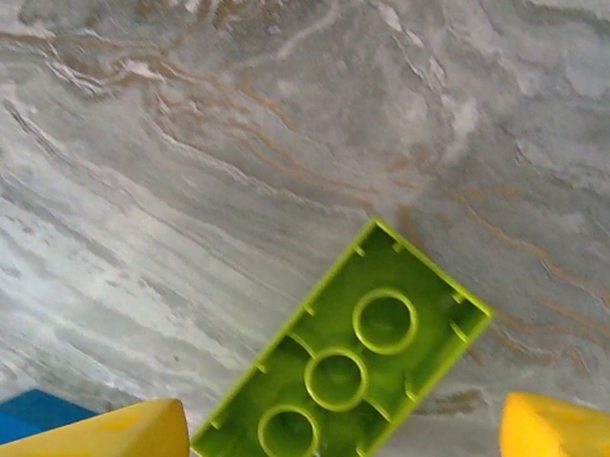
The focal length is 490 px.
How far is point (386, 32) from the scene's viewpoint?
12.1 centimetres

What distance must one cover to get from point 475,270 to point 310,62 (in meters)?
0.067

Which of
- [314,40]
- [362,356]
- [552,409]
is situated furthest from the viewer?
[314,40]

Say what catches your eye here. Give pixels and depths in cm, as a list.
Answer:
- lime brick (345, 372): 10.4 cm
- table (314, 88): 12.4 cm

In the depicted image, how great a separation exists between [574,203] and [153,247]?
0.107 m

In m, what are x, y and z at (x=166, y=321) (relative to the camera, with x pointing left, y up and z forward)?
(0.036, -0.025, 0.130)

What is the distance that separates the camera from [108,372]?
0.132 meters

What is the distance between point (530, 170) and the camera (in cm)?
11.5

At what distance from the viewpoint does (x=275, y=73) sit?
0.125 meters

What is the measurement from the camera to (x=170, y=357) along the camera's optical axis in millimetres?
129

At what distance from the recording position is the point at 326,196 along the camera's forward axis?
0.404 feet

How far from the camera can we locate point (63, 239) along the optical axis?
0.441 ft

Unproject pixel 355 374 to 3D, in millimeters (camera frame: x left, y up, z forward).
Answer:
(-11, -32, 104)

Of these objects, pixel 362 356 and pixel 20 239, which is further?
pixel 20 239

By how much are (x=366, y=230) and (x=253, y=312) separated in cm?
4.4

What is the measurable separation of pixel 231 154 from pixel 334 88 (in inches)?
1.23

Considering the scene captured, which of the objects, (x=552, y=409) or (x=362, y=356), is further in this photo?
(x=362, y=356)

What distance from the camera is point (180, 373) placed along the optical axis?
129mm
